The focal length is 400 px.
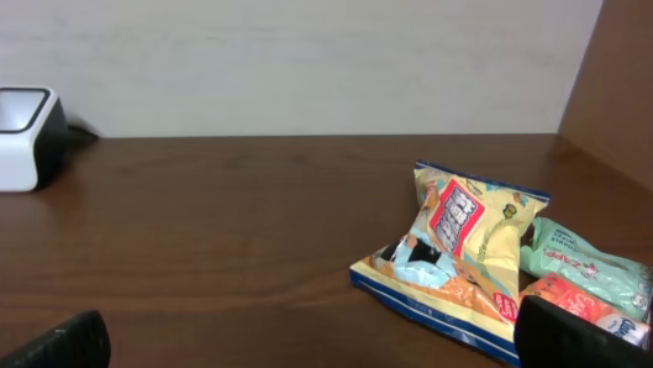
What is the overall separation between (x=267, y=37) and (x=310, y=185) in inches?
8.36

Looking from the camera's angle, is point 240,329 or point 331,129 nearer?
point 240,329

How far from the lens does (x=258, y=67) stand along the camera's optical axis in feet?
1.80

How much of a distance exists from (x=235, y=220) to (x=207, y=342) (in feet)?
0.49

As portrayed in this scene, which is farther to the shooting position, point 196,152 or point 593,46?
point 593,46

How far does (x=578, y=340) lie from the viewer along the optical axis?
75 millimetres

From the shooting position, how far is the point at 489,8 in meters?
0.56

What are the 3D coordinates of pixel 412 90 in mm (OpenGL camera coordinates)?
(126, 137, -603)

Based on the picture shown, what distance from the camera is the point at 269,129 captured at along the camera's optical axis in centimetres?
59.4

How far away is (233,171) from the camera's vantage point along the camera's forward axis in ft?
1.60

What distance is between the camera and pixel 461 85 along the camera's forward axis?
0.61 m

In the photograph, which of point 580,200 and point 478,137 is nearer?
point 580,200

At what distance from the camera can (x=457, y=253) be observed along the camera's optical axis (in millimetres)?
335

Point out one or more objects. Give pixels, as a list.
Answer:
- yellow chip bag (454, 252)

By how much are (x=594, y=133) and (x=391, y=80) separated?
0.32 metres

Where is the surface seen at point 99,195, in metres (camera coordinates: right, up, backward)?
(-0.247, -0.013, -0.419)

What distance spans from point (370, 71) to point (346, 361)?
1.366 feet

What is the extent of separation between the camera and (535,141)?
0.65 meters
